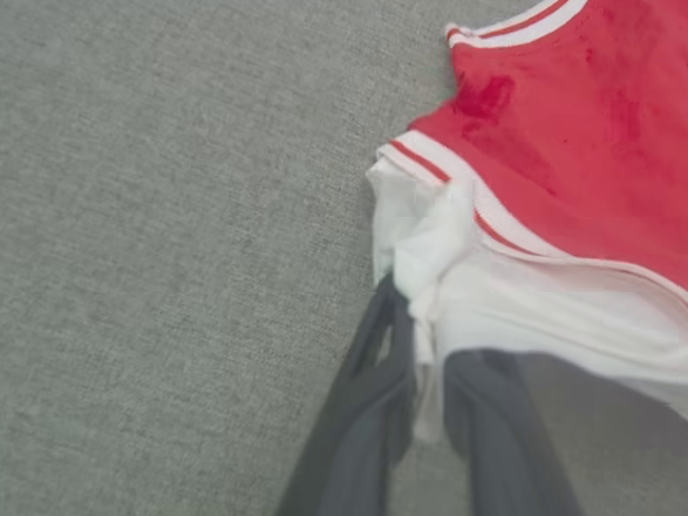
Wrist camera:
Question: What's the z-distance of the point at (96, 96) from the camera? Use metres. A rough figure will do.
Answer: about 0.20 m

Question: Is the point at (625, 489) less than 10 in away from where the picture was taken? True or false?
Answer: true

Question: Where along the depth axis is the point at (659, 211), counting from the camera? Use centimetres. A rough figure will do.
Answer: about 20 cm

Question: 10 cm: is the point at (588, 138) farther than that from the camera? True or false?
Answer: true

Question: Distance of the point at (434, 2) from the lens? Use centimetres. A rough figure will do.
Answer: about 24 cm

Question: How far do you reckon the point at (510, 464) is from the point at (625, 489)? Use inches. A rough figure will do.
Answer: about 6 in

